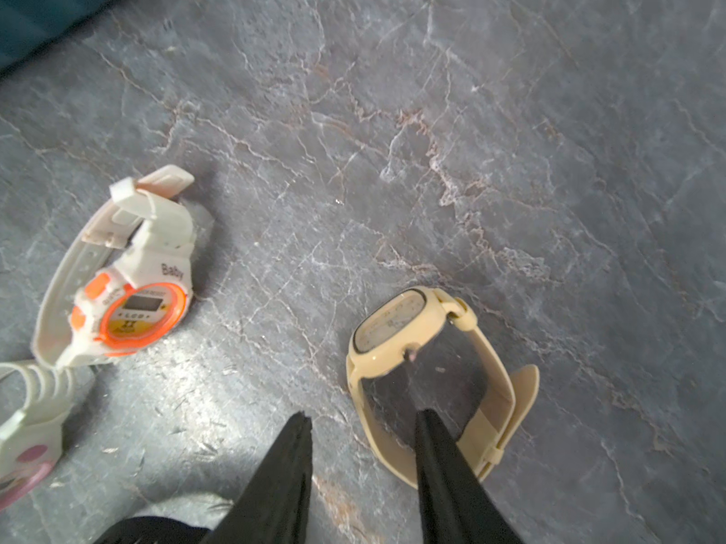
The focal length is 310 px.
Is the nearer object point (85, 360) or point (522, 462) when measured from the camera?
point (85, 360)

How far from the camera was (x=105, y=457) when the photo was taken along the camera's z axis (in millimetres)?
122

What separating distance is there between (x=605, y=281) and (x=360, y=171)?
0.352ft

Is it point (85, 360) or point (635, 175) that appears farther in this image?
point (635, 175)

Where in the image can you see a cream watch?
[404,325]

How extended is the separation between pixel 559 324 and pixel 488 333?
29mm

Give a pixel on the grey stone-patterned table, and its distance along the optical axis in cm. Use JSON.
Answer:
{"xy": [591, 188], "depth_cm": 12.2}

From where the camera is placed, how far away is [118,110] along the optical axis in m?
0.117

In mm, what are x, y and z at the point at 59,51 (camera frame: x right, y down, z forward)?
(-118, -80, 115)

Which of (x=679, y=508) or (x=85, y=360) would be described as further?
(x=679, y=508)

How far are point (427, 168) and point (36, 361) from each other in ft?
0.532

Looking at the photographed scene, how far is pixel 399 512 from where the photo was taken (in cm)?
12.5

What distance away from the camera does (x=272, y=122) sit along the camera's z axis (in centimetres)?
11.8

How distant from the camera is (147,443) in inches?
4.80

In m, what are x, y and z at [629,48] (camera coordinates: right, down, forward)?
(0.107, -0.084, 0.120)

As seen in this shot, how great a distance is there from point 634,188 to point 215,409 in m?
0.187

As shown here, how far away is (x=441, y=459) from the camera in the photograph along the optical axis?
0.246ft

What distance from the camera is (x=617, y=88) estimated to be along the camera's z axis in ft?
0.395

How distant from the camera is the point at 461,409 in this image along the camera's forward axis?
0.124m
